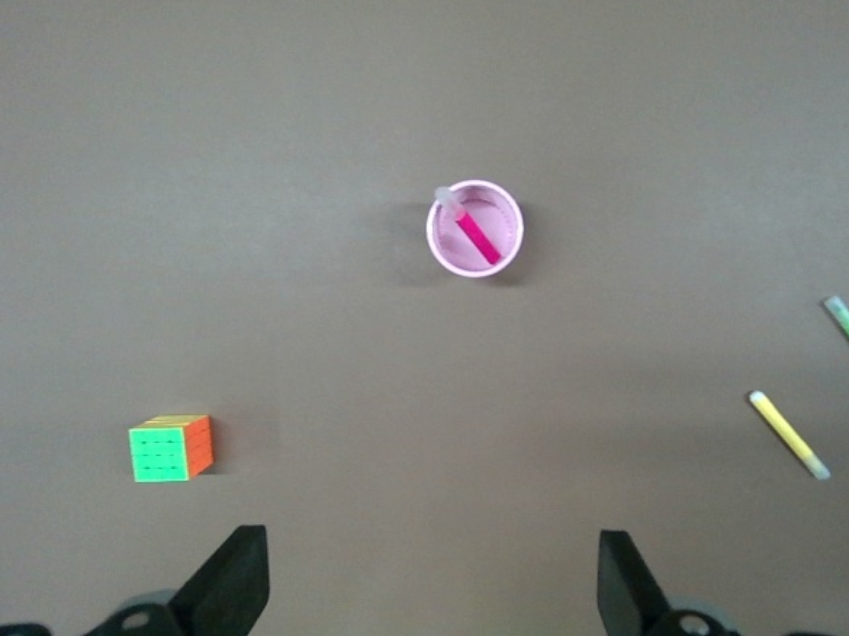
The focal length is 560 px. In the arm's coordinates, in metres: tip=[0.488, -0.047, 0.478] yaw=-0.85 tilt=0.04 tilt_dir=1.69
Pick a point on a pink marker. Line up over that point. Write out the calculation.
Pink marker: at (443, 195)
Where the gripper would land: (474, 376)
Error right in the image ≈ -0.022 m
Error up in the image ≈ 0.182 m
Image right, in the arm's axes = (cos(yaw), sin(yaw)) = (cos(-0.85), sin(-0.85)) = (0.660, -0.751)
Image up, in the arm's axes = (-sin(yaw), cos(yaw)) = (0.751, 0.660)
Move = error right * image right + error up * image up = -0.022 * (0.660, -0.751) + 0.182 * (0.751, 0.660) = (0.122, 0.137) m
New position = tip + move = (0.488, -0.047) + (0.122, 0.137) = (0.610, 0.090) m
Distance to move = sqrt(0.122^2 + 0.137^2) = 0.183 m
Already lined up (within 0.02 m)? 0.183 >= 0.02, so no
